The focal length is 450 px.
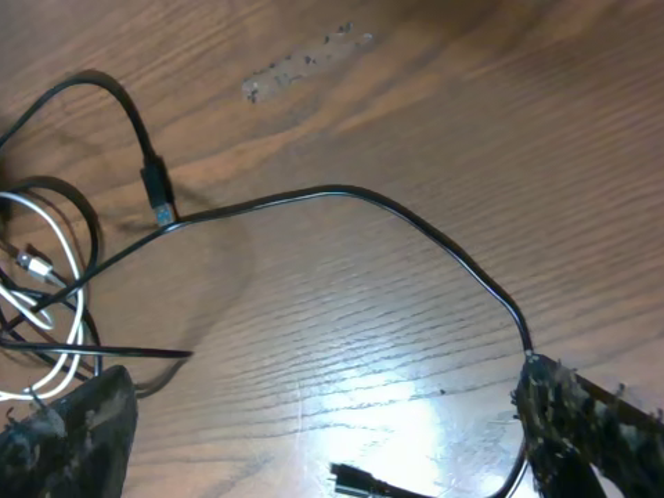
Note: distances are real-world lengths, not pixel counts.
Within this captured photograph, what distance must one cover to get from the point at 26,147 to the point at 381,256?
0.265 m

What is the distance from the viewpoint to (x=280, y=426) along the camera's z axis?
0.291m

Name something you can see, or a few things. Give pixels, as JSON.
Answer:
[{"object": "black cable", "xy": [401, 208]}]

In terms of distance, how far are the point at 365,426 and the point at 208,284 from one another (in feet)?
0.440

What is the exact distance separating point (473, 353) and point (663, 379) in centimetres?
9.3

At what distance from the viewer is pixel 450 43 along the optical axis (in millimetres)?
239

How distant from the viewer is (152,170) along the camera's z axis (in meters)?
0.285

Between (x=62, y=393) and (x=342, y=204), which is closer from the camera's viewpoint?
(x=342, y=204)

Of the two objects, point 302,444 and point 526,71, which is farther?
point 302,444

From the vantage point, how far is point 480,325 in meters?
0.253

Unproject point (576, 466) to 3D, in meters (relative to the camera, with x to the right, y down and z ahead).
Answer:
(0.044, 0.040, 0.083)

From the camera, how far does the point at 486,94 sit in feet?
0.781

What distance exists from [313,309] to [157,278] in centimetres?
11.1

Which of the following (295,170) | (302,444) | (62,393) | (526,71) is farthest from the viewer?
(62,393)

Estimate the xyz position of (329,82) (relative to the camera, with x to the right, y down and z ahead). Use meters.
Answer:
(-0.001, -0.095, 0.256)

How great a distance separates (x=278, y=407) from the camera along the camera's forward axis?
0.950 ft

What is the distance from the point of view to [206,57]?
27.2cm

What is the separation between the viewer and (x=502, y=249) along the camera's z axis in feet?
0.806
